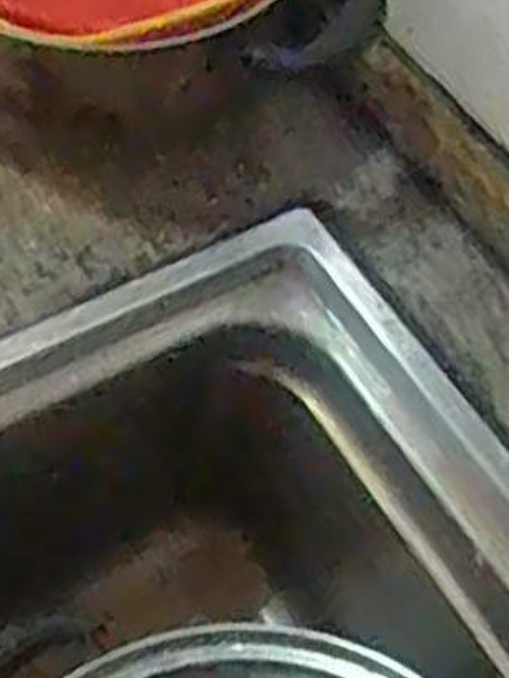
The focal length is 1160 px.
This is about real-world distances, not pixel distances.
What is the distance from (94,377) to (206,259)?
88mm

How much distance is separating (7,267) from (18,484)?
0.381ft

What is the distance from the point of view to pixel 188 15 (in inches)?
22.76

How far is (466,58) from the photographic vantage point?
0.626 meters

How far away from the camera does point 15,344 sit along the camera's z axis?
587 millimetres

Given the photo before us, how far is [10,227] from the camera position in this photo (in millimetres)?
640

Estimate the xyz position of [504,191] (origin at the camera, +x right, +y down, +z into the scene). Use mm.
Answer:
(133, -80, 631)

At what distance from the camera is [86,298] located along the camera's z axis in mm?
610

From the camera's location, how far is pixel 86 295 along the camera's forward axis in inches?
24.06

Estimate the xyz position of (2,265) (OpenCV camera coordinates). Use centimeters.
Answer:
(-13.7, -4.0, 62.4)

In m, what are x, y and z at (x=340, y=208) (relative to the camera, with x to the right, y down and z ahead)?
(0.049, -0.076, 0.671)

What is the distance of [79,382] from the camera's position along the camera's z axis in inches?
23.65

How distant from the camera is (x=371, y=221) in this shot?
67.0 centimetres

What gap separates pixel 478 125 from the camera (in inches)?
25.14
